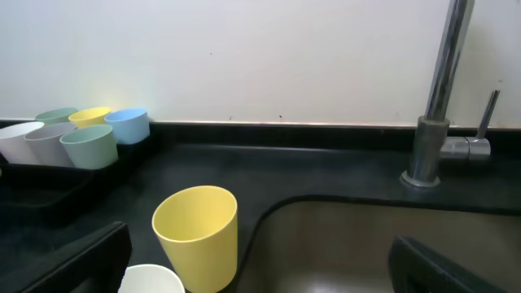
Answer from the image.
[request] From the fingertips, how far forward (along the gripper axis) is the faucet?
A. 24.2 centimeters
B. 12.2 centimeters
[reply] A
[request] Is the yellow cup located at (194, 218) on the gripper's right or left side?
A. right
B. left
[reply] B
[request] In image terms, is the faucet left of the end effector?
A. Yes
B. No
[reply] B
[request] How far ahead of your fingertips is the yellow cup located at (194, 218), counting only the way the gripper faces?
A. 13.7 centimeters
B. 9.3 centimeters
C. 20.0 centimeters
[reply] A
